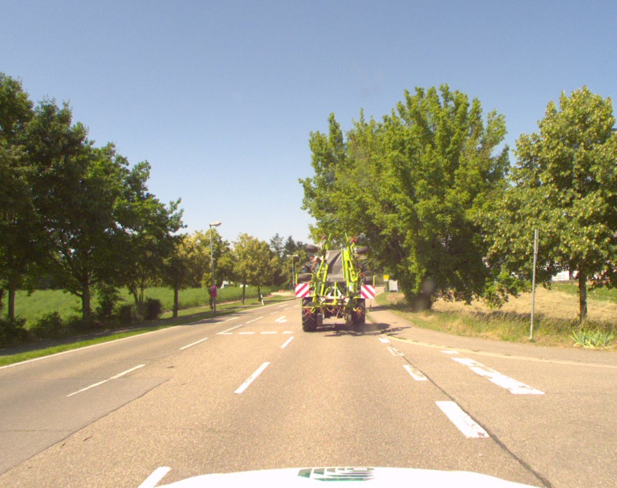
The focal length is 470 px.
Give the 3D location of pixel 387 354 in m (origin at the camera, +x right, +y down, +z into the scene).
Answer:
(1.78, 2.46, 10.24)

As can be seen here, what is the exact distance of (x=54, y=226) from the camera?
20.1 m

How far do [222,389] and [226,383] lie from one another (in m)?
0.43

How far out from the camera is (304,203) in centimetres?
3323

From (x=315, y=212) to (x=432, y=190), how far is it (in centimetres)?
797

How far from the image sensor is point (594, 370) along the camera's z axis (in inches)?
336

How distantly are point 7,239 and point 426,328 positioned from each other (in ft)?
50.3

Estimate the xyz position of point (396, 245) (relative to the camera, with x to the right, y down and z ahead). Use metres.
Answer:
(5.90, 0.16, 31.19)

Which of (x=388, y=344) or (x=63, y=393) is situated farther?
(x=388, y=344)

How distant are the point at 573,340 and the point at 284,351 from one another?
8177 mm

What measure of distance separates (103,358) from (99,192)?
1498cm

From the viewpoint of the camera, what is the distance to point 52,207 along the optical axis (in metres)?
19.8

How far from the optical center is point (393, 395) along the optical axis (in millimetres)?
6371

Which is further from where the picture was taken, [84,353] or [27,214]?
[27,214]

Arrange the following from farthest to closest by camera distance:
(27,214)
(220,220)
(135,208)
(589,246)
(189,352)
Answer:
(220,220)
(135,208)
(27,214)
(589,246)
(189,352)

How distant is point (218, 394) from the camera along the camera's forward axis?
265 inches

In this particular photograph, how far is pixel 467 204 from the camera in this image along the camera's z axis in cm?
2530

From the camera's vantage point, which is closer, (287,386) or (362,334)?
(287,386)

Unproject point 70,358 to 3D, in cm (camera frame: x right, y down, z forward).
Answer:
(-564, 272, 1128)

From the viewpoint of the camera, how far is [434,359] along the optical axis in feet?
32.0

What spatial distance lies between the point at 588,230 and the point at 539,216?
2631 millimetres

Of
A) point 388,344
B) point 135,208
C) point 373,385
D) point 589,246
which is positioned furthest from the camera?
point 135,208

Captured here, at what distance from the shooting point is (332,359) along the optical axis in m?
9.81
